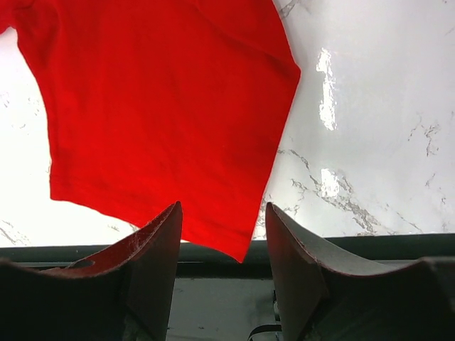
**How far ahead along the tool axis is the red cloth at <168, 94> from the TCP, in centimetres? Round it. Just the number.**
7

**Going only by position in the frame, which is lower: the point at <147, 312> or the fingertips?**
The point at <147, 312>

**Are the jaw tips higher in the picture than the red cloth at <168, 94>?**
Nope

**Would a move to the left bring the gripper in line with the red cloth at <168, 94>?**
Yep

